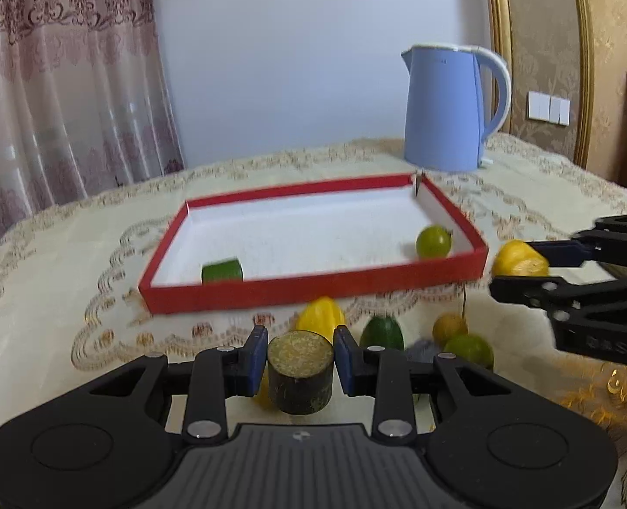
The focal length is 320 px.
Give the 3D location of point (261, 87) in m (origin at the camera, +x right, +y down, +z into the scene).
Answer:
(-0.192, -0.636, 1.113)

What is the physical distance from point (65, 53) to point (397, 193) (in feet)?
3.348

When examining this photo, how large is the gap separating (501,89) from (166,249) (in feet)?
1.902

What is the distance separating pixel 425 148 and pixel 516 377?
0.450m

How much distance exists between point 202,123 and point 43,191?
70.9 centimetres

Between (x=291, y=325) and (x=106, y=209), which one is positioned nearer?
(x=291, y=325)

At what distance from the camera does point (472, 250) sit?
0.872ft

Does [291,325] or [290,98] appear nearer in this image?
[291,325]

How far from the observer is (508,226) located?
362mm

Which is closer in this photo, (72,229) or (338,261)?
(338,261)

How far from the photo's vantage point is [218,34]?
100.2 centimetres

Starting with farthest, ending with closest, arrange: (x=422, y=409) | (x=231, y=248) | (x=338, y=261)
(x=231, y=248) → (x=338, y=261) → (x=422, y=409)

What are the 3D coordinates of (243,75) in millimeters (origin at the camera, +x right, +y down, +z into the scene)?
(-261, -687, 1092)

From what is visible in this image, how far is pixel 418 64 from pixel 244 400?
22.22 inches

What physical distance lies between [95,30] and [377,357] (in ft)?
4.340

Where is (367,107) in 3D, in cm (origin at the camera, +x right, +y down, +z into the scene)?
(20.3, -54.6, 111.4)

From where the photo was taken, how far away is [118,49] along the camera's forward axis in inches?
33.84

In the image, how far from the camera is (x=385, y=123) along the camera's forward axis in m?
1.142

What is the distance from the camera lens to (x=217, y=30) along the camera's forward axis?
0.991 metres

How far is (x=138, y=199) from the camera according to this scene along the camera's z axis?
20.61 inches

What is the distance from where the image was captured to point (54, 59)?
589 mm

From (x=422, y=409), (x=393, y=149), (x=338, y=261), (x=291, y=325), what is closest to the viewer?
(x=422, y=409)

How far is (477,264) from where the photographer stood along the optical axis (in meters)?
0.272
